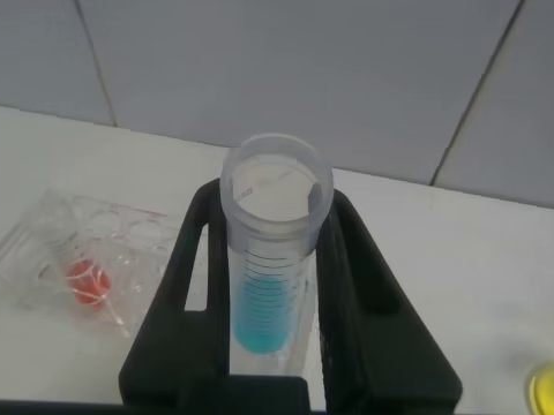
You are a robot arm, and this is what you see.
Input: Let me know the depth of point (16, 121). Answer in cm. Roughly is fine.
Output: 50
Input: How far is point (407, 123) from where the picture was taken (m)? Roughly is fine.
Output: 0.39
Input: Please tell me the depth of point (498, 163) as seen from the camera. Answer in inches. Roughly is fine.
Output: 16
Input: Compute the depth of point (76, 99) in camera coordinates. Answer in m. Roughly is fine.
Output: 0.47
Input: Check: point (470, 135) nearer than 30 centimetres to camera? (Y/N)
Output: N.
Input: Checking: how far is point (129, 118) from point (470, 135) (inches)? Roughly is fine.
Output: 15
